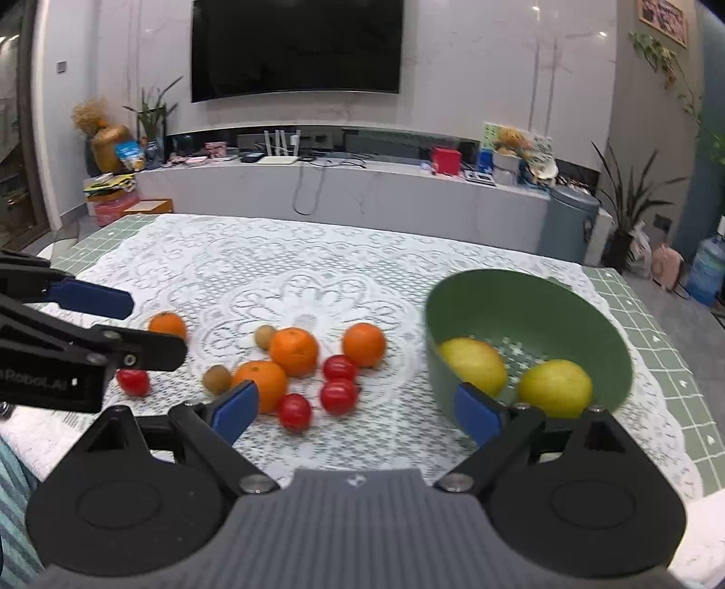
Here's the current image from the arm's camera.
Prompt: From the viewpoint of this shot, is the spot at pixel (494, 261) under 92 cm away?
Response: yes

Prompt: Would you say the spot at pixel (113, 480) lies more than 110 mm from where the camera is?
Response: no

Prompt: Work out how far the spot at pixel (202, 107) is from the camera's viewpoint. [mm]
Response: The depth is 1690 mm.

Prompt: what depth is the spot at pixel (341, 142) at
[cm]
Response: The depth is 175.0 cm.

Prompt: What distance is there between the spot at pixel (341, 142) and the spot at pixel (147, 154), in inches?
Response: It comes to 50.6 in.

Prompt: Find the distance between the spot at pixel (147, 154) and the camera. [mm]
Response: 1748 mm from the camera.

